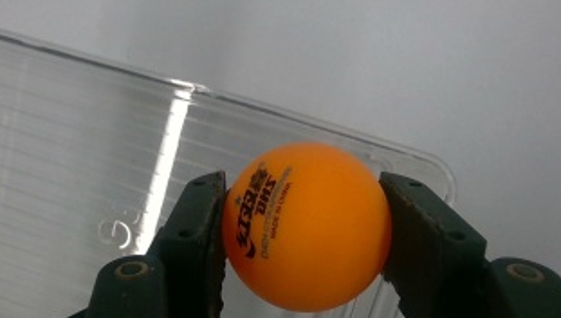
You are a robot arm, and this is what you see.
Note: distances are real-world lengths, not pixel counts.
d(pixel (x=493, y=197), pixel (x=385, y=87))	7.4 centimetres.
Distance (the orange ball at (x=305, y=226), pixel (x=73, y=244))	18.6 centimetres.
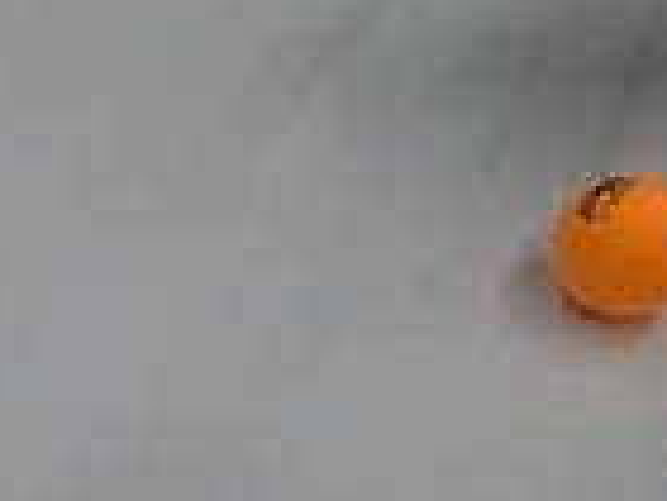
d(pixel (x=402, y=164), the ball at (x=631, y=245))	10.3 centimetres.
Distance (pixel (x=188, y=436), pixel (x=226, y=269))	7.3 centimetres.
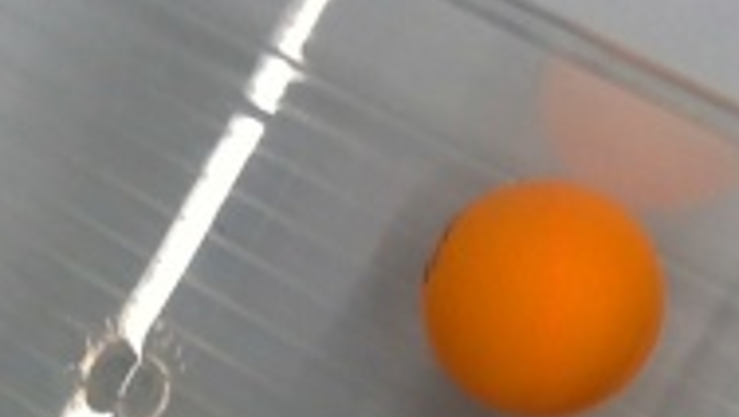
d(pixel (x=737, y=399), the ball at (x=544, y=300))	6.2 centimetres.
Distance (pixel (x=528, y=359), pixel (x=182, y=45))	10.7 centimetres.
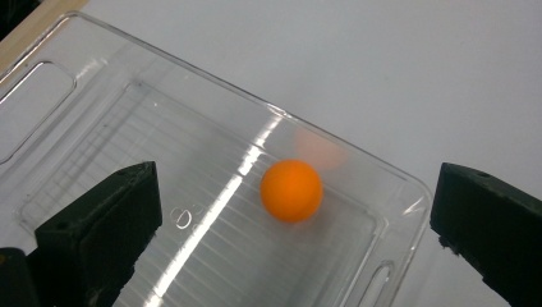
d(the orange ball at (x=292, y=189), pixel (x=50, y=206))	21.0 centimetres.
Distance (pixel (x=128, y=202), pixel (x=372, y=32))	25.6 centimetres.
